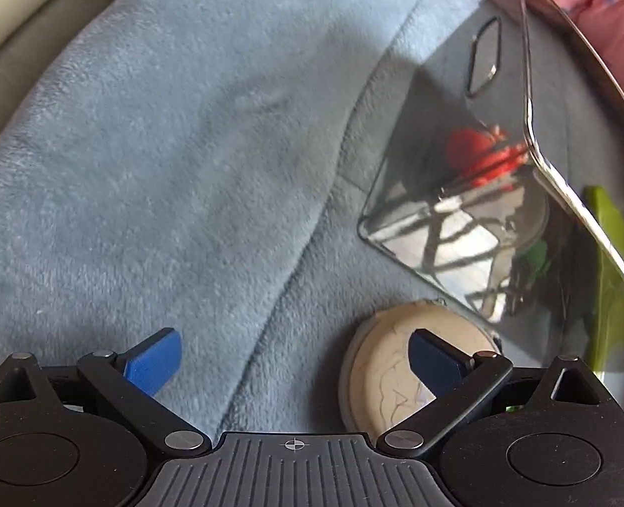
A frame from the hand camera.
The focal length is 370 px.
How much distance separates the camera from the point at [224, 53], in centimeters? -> Roughly 21.5cm from the viewpoint.
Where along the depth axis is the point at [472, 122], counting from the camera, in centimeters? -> The depth is 15.4cm.
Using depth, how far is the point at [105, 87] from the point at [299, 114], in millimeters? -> 125mm
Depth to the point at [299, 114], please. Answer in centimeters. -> About 23.2cm from the camera.
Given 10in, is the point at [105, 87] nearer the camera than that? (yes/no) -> Yes.
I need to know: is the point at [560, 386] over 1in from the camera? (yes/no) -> Yes.
